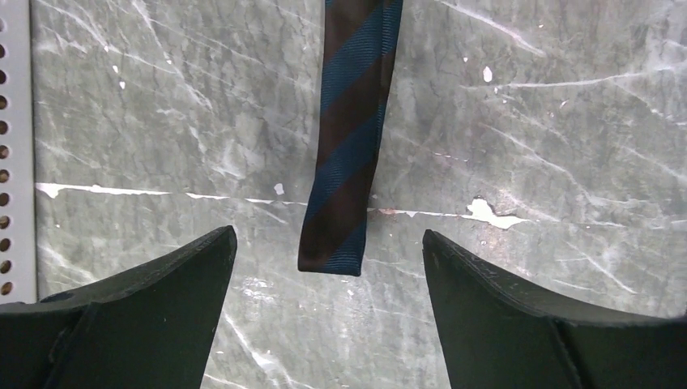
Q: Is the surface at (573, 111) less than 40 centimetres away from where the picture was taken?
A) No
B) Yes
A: B
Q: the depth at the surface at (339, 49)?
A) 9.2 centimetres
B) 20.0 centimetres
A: B
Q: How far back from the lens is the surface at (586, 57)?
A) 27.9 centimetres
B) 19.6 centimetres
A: B
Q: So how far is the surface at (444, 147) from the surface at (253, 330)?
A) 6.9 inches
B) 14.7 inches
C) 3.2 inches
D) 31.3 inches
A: A
